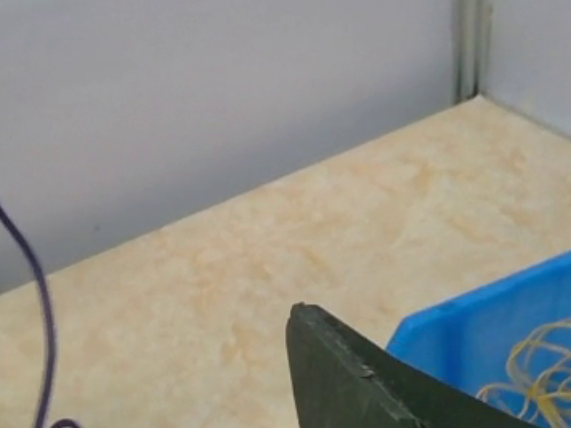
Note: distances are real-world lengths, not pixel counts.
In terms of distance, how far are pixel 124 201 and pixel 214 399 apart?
0.30 m

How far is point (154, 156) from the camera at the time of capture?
2.572 ft

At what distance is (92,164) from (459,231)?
38.9 cm

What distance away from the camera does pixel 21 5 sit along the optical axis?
634 mm

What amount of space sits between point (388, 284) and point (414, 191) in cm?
14.8

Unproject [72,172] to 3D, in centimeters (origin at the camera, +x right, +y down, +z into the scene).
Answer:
(-23.6, -4.6, 74.3)

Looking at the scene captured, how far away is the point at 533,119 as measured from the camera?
0.86m

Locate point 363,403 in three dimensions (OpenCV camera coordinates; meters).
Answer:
(0.010, 0.027, 0.100)

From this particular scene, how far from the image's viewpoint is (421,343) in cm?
48.6

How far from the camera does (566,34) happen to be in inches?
31.83

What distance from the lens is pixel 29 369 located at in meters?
0.63

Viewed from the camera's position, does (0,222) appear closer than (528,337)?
No

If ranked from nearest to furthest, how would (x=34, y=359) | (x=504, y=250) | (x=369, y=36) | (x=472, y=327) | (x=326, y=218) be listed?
(x=472, y=327) → (x=34, y=359) → (x=504, y=250) → (x=326, y=218) → (x=369, y=36)

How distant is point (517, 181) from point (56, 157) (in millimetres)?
487

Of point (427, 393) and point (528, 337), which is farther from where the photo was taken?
point (528, 337)

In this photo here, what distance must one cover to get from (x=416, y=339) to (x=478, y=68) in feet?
1.79

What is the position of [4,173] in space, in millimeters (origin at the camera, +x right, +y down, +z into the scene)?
(-300, -43, 703)

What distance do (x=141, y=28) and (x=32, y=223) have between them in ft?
0.81

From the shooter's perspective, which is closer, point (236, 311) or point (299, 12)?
point (236, 311)

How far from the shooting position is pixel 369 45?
33.85 inches

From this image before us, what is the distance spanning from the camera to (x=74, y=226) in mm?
777

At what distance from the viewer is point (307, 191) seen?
804 mm

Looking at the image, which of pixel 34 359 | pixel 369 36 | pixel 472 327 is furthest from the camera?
pixel 369 36
